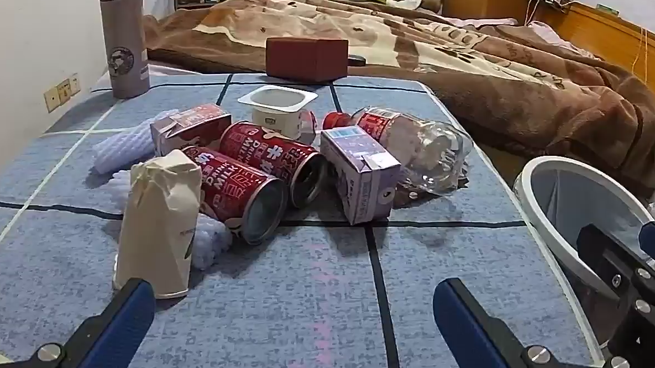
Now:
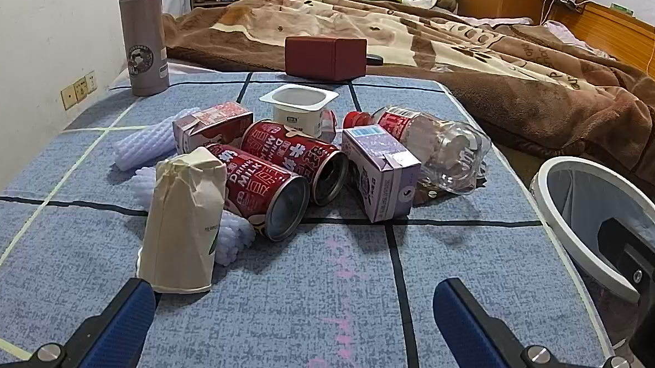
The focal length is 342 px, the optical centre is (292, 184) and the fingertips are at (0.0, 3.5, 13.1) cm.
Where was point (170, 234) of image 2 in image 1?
[144, 239]
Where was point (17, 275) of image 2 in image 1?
out of view
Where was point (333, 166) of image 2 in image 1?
[311, 168]
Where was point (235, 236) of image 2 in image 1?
[211, 239]
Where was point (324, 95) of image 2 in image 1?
[303, 96]
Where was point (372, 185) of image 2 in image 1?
[350, 187]
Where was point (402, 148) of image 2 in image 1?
[381, 149]
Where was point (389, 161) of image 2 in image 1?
[368, 162]
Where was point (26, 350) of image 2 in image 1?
[6, 355]
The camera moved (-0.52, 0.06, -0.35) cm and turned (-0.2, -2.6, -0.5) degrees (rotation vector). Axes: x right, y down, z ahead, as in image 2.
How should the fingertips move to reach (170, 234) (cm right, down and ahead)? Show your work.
Same point in image 1: (144, 239)
Lens distortion: small
Corrected for the turn = (144, 239) rotated by (0.2, 2.6, 0.5) degrees = (162, 236)
Disparity in x = 162 - 170 = -8 px, too small to triangulate
Depth by eye ~ 19.0 cm
Right of the camera ~ -7.2 cm
Down from the camera ~ 3.0 cm
From the fingertips = (right, down, depth) - fingertips = (-7.2, 3.0, 19.0) - (0.0, 3.5, 13.1) = (-7.2, -0.5, 5.9) cm
Between the fingers? no
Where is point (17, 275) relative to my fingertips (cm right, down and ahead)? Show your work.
Same point in image 1: out of view, so can't triangulate
Depth by eye ~ 20.1 cm
Right of the camera ~ -22.1 cm
Down from the camera ~ 7.3 cm
From the fingertips = (right, down, depth) - fingertips = (-22.1, 7.3, 20.1) - (0.0, 3.5, 13.1) = (-22.1, 3.8, 7.0) cm
Between the fingers? no
